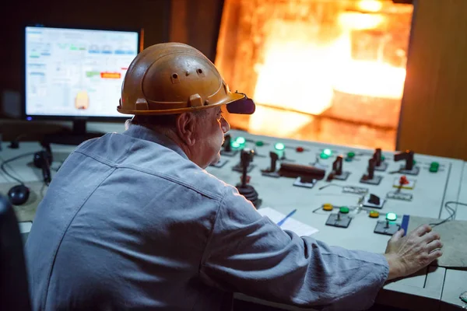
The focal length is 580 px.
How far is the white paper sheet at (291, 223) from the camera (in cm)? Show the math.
Edges: (258, 209), (312, 234)
Actual size parallel to the image plane: about 19.4 cm
Apparent size = sqrt((312 - 258)^2 + (234 - 209)^2) = 60 px
Distance from the camera = focal length * actual size / apparent size = 580 * 19.4 / 60 = 187.5 cm
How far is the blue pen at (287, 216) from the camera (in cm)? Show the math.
Edges: (277, 225), (296, 209)
Actual size parallel to the image plane: about 8.3 cm
Apparent size = sqrt((296 - 277)^2 + (225 - 209)^2) = 25 px
Distance from the camera = focal length * actual size / apparent size = 580 * 8.3 / 25 = 192.6 cm
